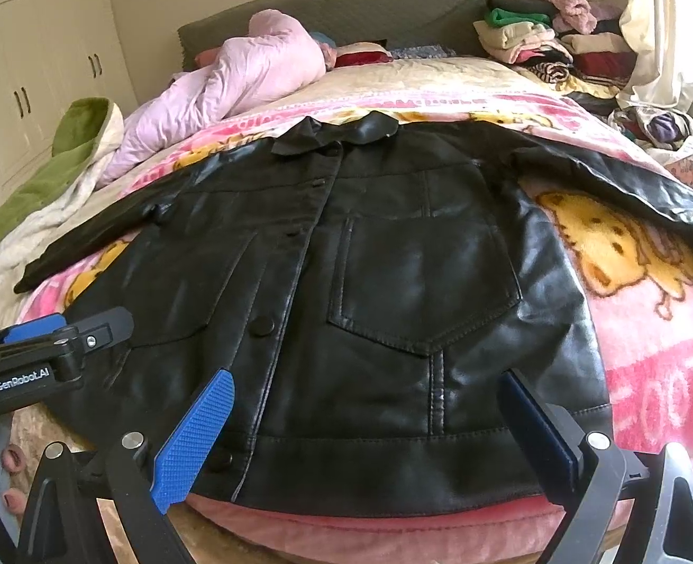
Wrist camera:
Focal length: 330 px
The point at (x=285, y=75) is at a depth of 99.3 centimetres.
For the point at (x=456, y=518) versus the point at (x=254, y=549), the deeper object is the point at (x=254, y=549).
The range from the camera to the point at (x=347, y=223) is 29.4 centimetres.
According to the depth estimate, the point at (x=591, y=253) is 21.7 centimetres from the camera.
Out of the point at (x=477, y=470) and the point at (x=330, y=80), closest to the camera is the point at (x=477, y=470).
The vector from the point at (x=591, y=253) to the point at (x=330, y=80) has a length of 129.8 centimetres.
